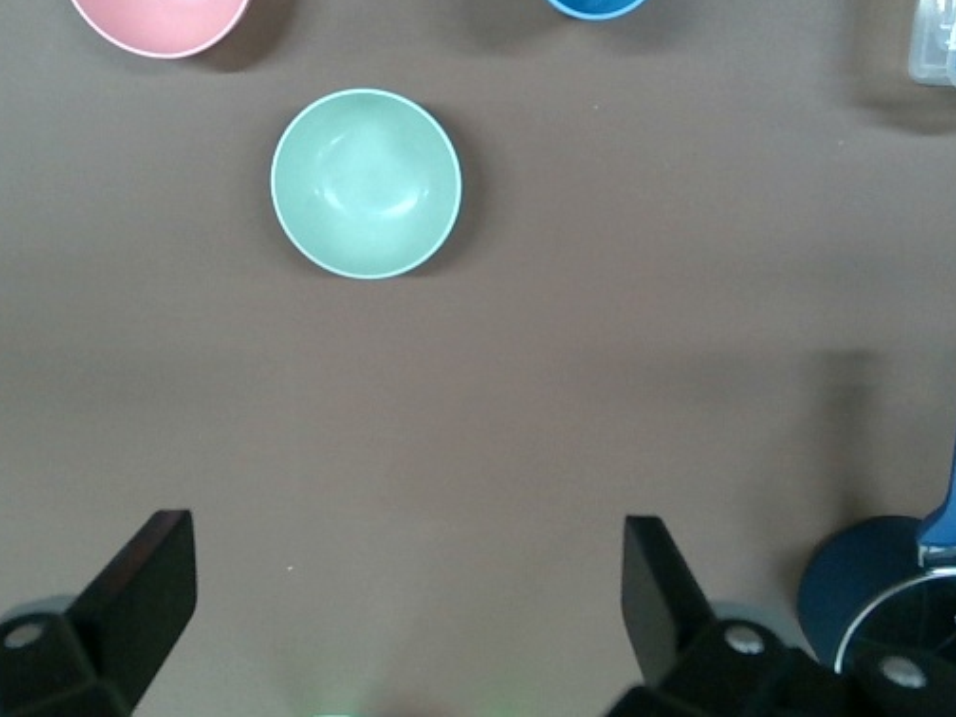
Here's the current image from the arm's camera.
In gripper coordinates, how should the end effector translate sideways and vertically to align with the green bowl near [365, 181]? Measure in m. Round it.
0.06 m left, 0.08 m up.
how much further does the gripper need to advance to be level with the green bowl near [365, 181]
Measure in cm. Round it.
42 cm.
